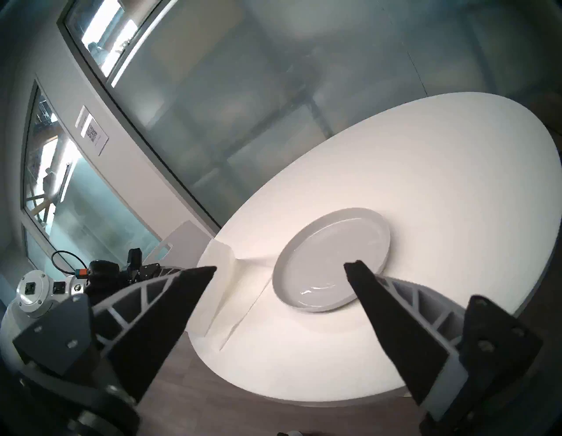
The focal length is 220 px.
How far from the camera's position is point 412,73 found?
746mm

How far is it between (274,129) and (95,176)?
5.257 ft

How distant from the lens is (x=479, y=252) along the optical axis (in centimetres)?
17.7

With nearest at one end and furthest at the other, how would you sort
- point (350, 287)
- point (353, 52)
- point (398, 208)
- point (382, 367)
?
point (382, 367) → point (350, 287) → point (398, 208) → point (353, 52)

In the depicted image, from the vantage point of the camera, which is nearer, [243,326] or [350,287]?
[350,287]

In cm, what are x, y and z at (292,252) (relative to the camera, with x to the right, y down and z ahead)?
(2.5, 6.9, 37.5)

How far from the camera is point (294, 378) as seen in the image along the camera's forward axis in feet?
0.65

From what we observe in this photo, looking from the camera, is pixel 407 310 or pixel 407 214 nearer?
pixel 407 310

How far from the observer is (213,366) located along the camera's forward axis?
0.902 ft

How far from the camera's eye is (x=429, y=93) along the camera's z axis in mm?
766

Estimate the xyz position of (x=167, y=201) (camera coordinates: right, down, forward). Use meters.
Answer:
(-0.716, -0.073, 1.343)

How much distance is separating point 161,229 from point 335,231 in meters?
1.51

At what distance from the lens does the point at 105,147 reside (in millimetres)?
1215

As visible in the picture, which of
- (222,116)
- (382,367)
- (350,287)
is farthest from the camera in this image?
(222,116)

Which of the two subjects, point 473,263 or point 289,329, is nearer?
point 473,263

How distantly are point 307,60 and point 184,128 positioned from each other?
2.387 feet

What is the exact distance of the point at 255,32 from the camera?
31.79 inches

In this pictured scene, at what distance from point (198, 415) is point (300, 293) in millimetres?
1352

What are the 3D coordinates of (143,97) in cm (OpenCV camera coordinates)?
(-74.9, -63.8, 107.0)

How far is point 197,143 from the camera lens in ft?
3.84

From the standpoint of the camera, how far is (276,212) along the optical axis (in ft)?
1.94

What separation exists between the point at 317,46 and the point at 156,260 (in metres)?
1.22

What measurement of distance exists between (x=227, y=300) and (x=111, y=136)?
1.35m
